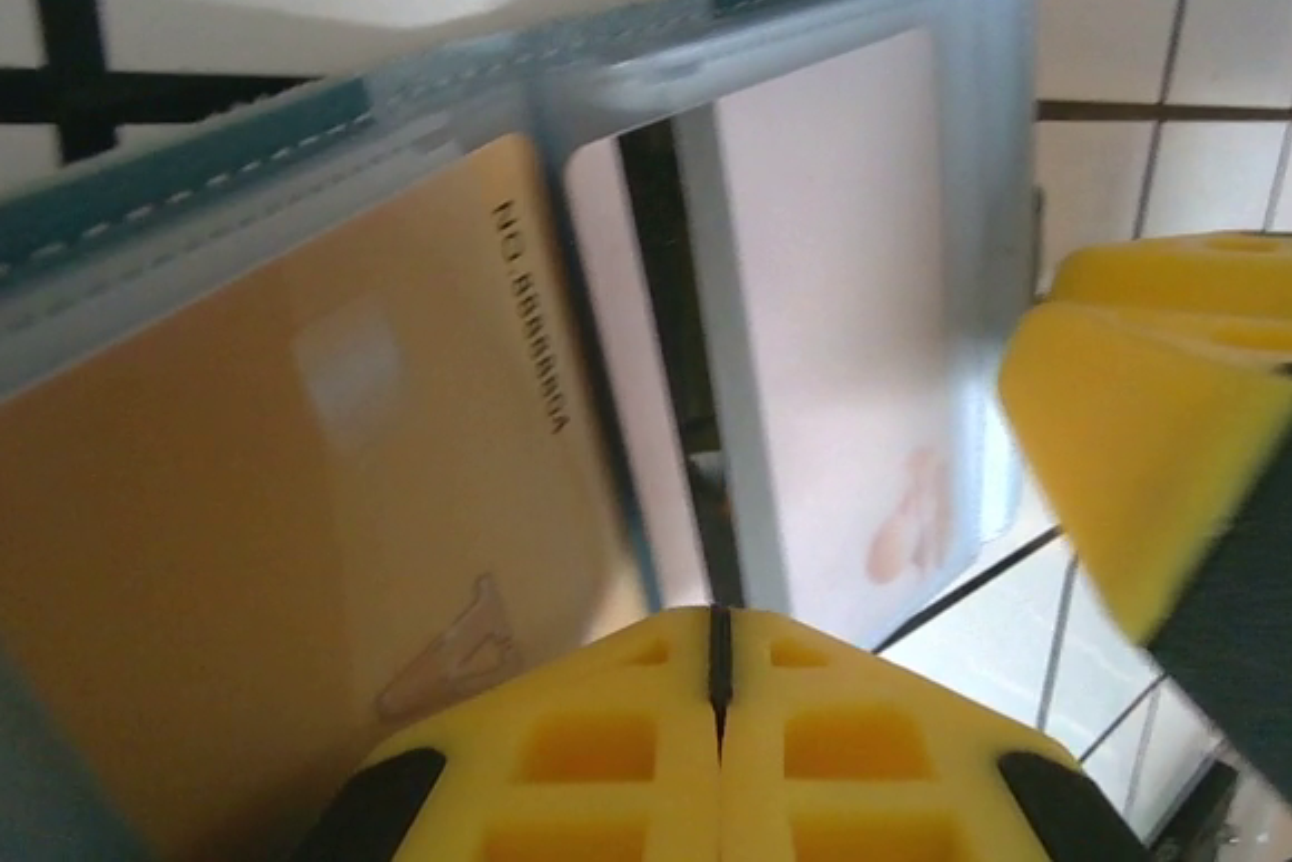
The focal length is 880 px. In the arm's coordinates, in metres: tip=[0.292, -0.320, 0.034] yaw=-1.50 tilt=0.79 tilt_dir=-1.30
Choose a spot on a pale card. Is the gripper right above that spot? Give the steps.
Pale card: at (858, 306)
Spot straight below the gripper: (658, 610)
Error right in the picture ≈ 0.035 m
Error up in the picture ≈ 0.030 m
Picture right, in the arm's axes = (cos(yaw), sin(yaw)) = (cos(-1.50), sin(-1.50)) = (0.071, -0.997)
Picture up, in the arm's axes = (-sin(yaw), cos(yaw)) = (0.997, 0.071)
Move = error right * picture right + error up * picture up = 0.035 * (0.071, -0.997) + 0.030 * (0.997, 0.071) = (0.032, -0.033) m
Goal = tip + move = (0.292, -0.320) + (0.032, -0.033) = (0.324, -0.353) m
Length of the move = sqrt(0.032^2 + (-0.033)^2) = 0.046 m
Lined up (within 0.02 m)? 0.046 >= 0.02, so no
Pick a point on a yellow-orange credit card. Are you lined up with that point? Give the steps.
Yellow-orange credit card: at (268, 529)
Spot straight below the gripper: (658, 610)
Error right in the picture ≈ -0.038 m
Error up in the picture ≈ 0.027 m
Picture right, in the arm's axes = (cos(yaw), sin(yaw)) = (cos(-1.50), sin(-1.50)) = (0.071, -0.997)
Picture up, in the arm's axes = (-sin(yaw), cos(yaw)) = (0.997, 0.071)
Move = error right * picture right + error up * picture up = -0.038 * (0.071, -0.997) + 0.027 * (0.997, 0.071) = (0.024, 0.040) m
Goal = tip + move = (0.292, -0.320) + (0.024, 0.040) = (0.316, -0.280) m
Length of the move = sqrt(0.024^2 + 0.040^2) = 0.047 m
Lined up (within 0.02 m)? 0.047 >= 0.02, so no
